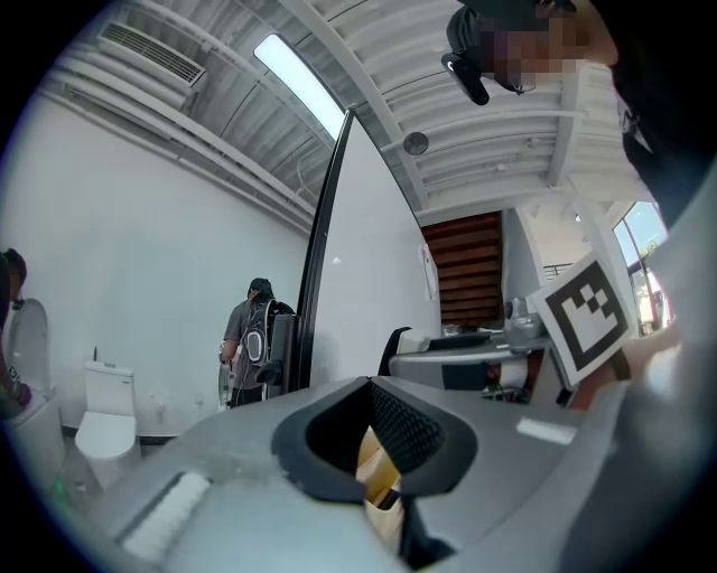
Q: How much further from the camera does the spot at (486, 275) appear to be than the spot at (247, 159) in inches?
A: 47.7
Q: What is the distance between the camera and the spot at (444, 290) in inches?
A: 105.7
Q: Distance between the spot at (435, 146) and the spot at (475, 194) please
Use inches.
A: 25.4
